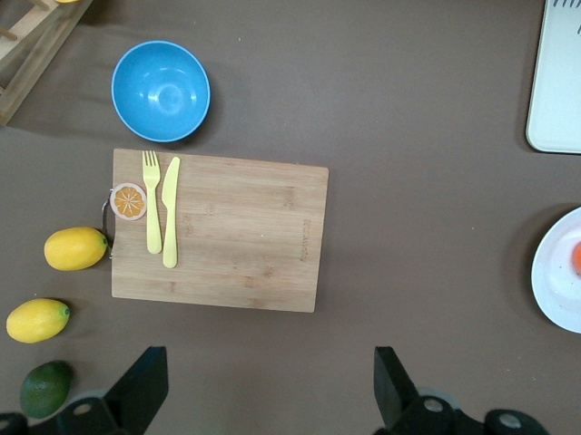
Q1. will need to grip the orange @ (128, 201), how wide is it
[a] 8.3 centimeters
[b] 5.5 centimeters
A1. [b]

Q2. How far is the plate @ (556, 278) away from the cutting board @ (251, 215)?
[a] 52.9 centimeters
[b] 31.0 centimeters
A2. [a]

